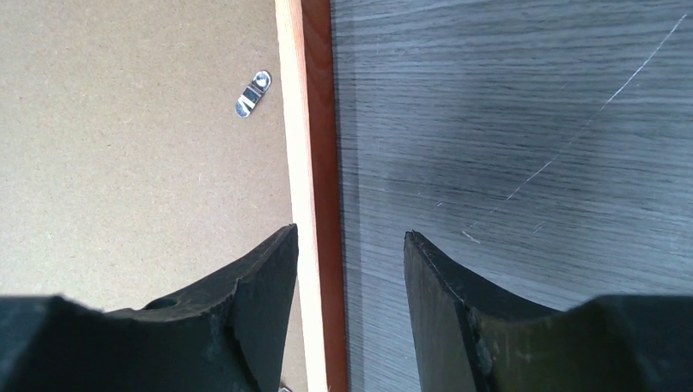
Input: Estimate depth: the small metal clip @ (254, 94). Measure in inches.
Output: approx. 7.5 inches
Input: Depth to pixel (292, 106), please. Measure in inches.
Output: approx. 6.5 inches
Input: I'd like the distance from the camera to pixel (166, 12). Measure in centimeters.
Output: approx. 21.6 centimeters
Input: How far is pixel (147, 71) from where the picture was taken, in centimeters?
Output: approx. 24.2 centimeters
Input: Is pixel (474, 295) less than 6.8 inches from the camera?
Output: yes
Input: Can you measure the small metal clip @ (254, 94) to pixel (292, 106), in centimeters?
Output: approx. 3.7 centimeters
